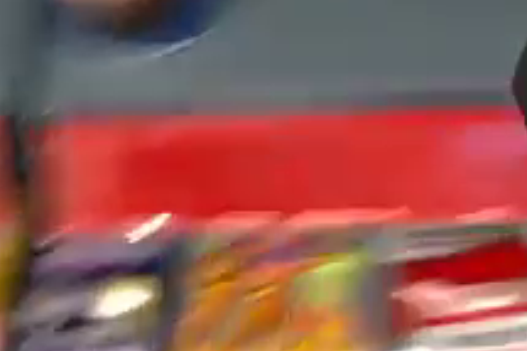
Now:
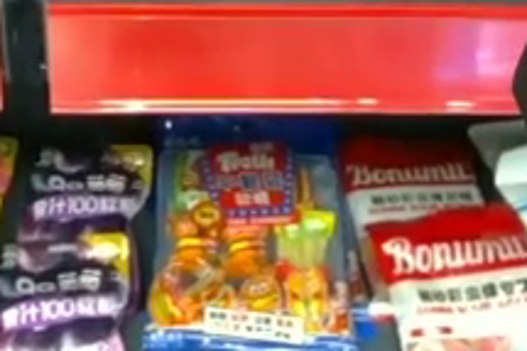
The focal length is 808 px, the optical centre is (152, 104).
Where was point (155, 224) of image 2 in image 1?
[174, 274]
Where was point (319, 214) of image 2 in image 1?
[342, 256]
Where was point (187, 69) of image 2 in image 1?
[196, 186]
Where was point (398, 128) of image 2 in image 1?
hidden
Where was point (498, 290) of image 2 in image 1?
out of view
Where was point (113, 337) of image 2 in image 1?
out of view
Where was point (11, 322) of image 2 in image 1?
out of view
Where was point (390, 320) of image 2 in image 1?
out of view
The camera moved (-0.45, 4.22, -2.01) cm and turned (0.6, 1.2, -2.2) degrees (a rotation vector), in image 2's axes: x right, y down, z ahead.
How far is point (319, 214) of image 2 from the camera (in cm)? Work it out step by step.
Same point in image 1: (342, 256)
Lens distortion: small
Without the rotation = (342, 256) rotated by (-0.6, -1.2, 2.2) degrees = (318, 271)
Parallax in y = 271 - 214 = 57 px
Pixels from centre = 271 - 104 = 167 px
Depth = (focal length * move down - pixels from centre * move ahead) / parallax = (808 * 4.22 - 167 * (-2.01)) / 57 = (3409.76 - (-335.67)) / 57 = 3745.43 / 57 = 65.7 cm
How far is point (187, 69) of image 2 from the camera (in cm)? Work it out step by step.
Same point in image 1: (196, 186)
Lens distortion: small
Without the rotation = (196, 186) rotated by (-0.6, -1.2, 2.2) degrees = (176, 196)
Parallax in y = 196 - 69 = 127 px
Pixels from centre = 196 - 104 = 92 px
Depth = (focal length * move down - pixels from centre * move ahead) / parallax = (808 * 4.22 - 92 * (-2.01)) / 127 = (3409.76 - (-184.92)) / 127 = 3594.68 / 127 = 28.3 cm
